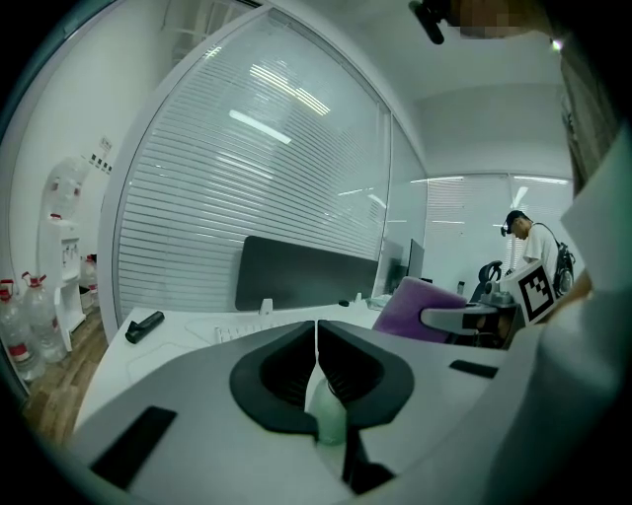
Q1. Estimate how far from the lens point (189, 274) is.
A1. roughly 353 millimetres

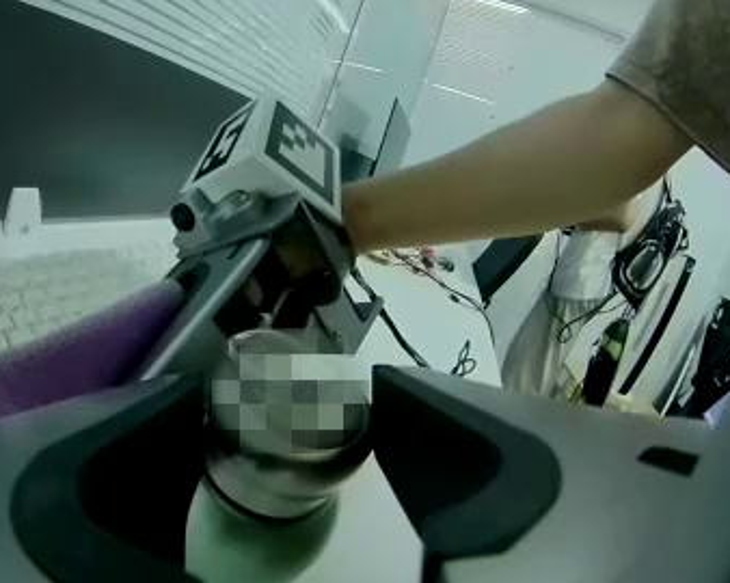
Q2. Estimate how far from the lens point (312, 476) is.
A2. roughly 84 millimetres

